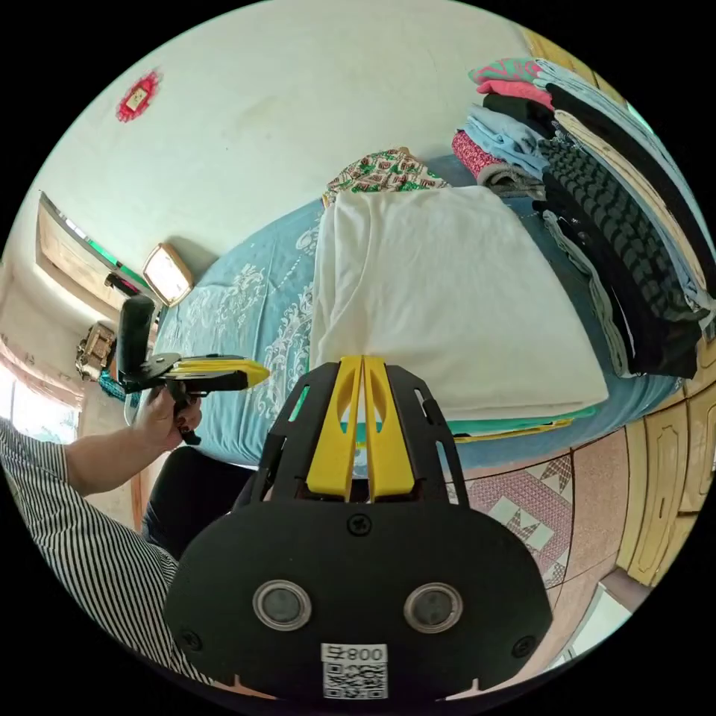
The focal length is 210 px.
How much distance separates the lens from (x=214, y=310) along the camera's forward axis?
2.627 ft

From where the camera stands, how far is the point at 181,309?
1.057 m

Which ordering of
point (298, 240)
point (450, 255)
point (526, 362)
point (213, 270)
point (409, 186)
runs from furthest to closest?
point (213, 270)
point (298, 240)
point (409, 186)
point (450, 255)
point (526, 362)

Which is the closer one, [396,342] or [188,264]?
[396,342]

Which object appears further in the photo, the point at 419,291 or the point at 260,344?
the point at 260,344

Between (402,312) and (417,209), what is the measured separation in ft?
0.619

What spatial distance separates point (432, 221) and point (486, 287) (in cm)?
13.2

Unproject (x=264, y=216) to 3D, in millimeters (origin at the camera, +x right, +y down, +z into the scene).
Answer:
(-497, -798, 888)

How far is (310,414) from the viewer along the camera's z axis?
3.20 inches

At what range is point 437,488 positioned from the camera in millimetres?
57

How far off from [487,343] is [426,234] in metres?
0.169

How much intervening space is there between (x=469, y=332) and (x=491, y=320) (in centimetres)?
3.0

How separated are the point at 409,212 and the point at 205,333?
90.4 cm

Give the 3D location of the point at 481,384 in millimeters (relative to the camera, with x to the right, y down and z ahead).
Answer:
(122, 18, 185)

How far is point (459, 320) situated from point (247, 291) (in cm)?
78.5

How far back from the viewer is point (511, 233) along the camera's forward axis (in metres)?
0.208

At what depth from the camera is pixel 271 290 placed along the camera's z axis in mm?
646

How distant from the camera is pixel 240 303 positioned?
0.711 m

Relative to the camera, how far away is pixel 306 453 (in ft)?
0.222

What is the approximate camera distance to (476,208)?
23.8 cm

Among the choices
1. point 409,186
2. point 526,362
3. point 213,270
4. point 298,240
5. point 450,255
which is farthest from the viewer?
point 213,270

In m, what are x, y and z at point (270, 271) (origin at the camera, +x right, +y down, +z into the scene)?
(-0.326, -0.356, 0.699)

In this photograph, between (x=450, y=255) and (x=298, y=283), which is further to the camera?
(x=298, y=283)
